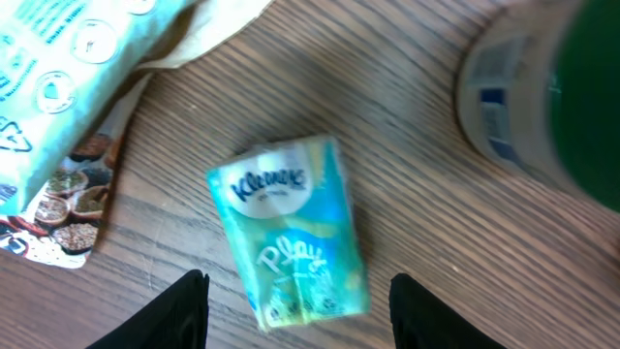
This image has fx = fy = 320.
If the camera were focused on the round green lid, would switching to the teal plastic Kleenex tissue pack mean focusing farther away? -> yes
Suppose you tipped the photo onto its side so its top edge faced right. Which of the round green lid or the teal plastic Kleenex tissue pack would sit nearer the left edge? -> the teal plastic Kleenex tissue pack
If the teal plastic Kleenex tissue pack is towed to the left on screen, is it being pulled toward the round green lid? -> no
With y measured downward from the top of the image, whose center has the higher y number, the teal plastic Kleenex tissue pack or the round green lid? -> the teal plastic Kleenex tissue pack
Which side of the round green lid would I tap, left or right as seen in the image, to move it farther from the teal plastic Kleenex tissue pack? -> left
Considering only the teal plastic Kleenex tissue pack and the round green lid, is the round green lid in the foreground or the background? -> the foreground
